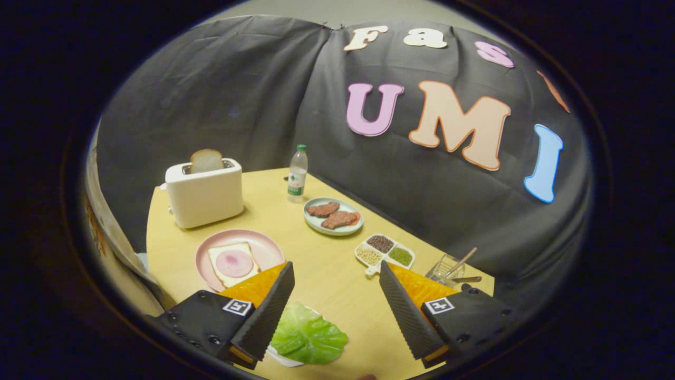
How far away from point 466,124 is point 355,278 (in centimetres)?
62.7

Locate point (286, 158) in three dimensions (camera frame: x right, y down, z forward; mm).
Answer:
(-351, -279, 1040)

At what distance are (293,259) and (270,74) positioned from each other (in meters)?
1.029

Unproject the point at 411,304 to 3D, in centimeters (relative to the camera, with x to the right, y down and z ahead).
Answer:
(3.8, 6.7, 7.0)

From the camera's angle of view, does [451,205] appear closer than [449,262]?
No

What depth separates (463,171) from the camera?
463mm

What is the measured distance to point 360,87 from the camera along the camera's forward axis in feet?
2.079

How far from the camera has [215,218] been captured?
1.282ft

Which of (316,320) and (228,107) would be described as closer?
(316,320)

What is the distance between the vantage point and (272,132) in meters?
0.891

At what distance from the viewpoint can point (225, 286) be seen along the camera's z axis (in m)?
0.238

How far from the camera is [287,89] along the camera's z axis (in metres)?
0.782

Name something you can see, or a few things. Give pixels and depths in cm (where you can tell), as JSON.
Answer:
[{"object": "wooden table", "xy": [330, 280], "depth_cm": 35.7}, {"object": "plastic water bottle", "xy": [298, 173]}, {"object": "small white tray", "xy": [282, 359]}, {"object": "green lettuce leaf", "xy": [307, 335]}, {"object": "pale green plate", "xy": [333, 225], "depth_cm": 52.8}, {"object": "wire rack", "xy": [446, 269]}]

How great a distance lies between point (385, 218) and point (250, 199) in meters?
0.551

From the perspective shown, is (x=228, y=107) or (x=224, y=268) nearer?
(x=224, y=268)

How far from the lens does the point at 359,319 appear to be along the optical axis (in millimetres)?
267

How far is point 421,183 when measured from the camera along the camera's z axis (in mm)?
580

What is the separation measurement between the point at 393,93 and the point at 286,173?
683 mm
